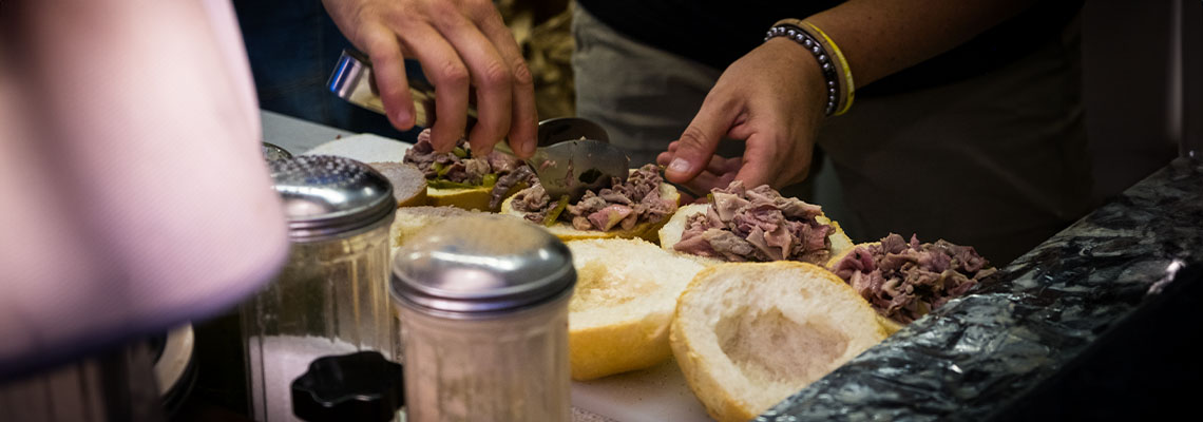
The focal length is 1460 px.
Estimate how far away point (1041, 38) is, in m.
1.270
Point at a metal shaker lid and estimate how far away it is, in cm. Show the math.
Pixel: (480, 267)
Edges: (394, 272), (572, 263)
Size in the image = √((572 − 394)² + (272 − 263)²) = 178 px
Real size ≈ 7.4 cm
Distance = focal length × real size ÷ size in the image = 1460 × 7.4 ÷ 178 = 60.7 cm
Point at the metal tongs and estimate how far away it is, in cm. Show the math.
Pixel: (558, 138)
Edges: (335, 71), (626, 174)
Size in the image = √((626 − 335)² + (174 − 71)²) = 309 px
Real size ≈ 21.0 cm
Distance = focal length × real size ÷ size in the image = 1460 × 21.0 ÷ 309 = 99.2 cm
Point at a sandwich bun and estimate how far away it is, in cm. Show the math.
Pixel: (630, 233)
Edges: (500, 212), (669, 218)
Size in the image = √((669 − 500)² + (218 − 212)²) = 169 px
Real size ≈ 11.3 cm
Distance = focal length × real size ÷ size in the image = 1460 × 11.3 ÷ 169 = 97.6 cm
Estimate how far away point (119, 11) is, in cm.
44.9
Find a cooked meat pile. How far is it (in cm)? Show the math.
Pixel: (602, 204)
Edges: (515, 209), (675, 200)
Size in the image = √((675 − 515)² + (209 − 200)²) = 160 px
Real size ≈ 10.8 cm
Distance = focal length × real size ÷ size in the image = 1460 × 10.8 ÷ 160 = 98.6 cm
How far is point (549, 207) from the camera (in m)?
0.998
